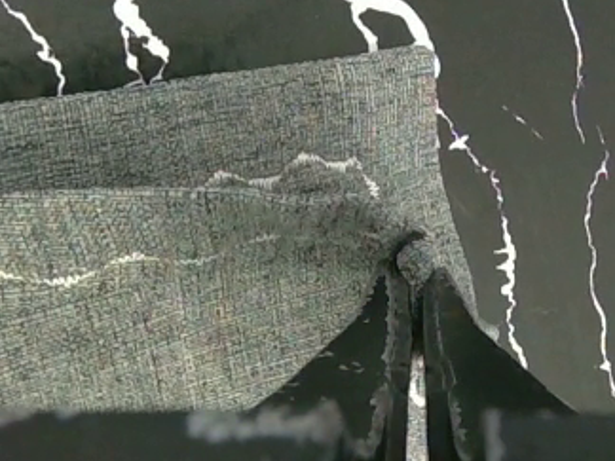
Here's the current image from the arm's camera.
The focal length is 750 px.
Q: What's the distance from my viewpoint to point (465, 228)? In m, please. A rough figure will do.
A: The depth is 0.18 meters.
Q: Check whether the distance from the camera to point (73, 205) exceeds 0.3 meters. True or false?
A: false
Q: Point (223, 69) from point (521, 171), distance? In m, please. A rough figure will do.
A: Approximately 0.08 meters.
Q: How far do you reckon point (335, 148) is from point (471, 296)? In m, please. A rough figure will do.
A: Somewhere around 0.05 meters.
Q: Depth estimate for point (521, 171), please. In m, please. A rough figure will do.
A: Looks like 0.18 meters.
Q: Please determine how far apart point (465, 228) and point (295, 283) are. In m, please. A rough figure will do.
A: It comes to 0.05 meters.
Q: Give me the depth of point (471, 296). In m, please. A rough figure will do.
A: The depth is 0.18 meters.
